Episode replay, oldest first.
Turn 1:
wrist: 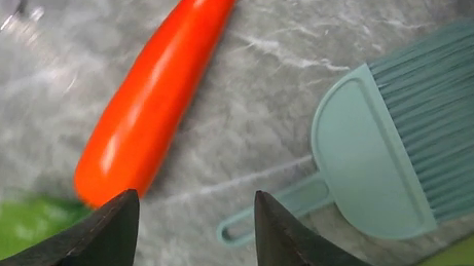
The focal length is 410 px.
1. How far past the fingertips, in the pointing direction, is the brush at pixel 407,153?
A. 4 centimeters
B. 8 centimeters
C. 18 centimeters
B.
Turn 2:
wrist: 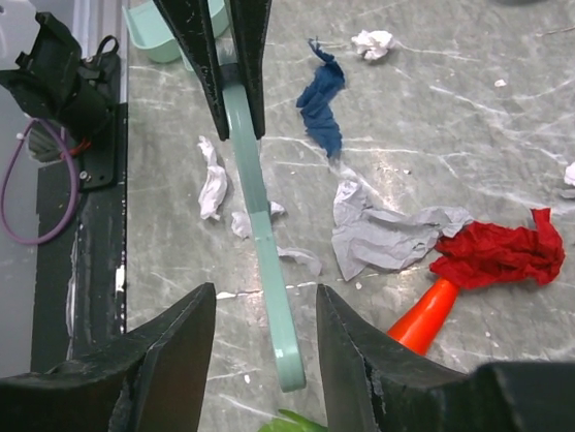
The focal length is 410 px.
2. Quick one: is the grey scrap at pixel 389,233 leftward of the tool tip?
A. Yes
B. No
B.
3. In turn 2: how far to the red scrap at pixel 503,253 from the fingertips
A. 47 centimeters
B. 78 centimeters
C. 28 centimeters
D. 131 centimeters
C.
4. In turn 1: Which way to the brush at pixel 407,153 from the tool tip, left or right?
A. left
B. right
B.
